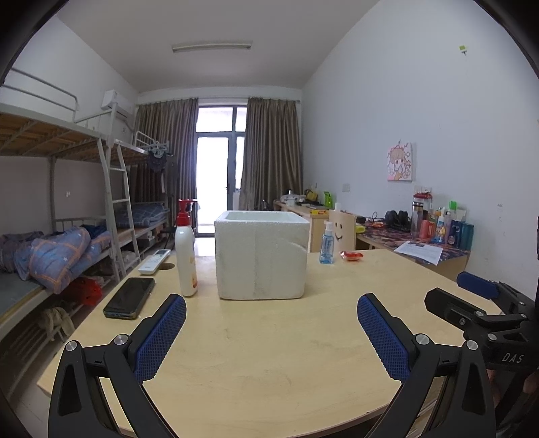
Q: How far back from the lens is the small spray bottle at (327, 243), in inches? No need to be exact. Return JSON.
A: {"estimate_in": 25}
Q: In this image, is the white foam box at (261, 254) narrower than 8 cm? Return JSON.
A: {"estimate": false}
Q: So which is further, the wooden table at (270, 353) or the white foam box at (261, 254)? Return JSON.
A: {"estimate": "white foam box"}
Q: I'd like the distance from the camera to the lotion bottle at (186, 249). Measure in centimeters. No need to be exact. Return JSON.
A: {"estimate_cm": 38}
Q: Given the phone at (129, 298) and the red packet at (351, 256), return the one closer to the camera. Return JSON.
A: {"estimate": "phone"}
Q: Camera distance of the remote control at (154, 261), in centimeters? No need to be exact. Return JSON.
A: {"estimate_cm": 53}
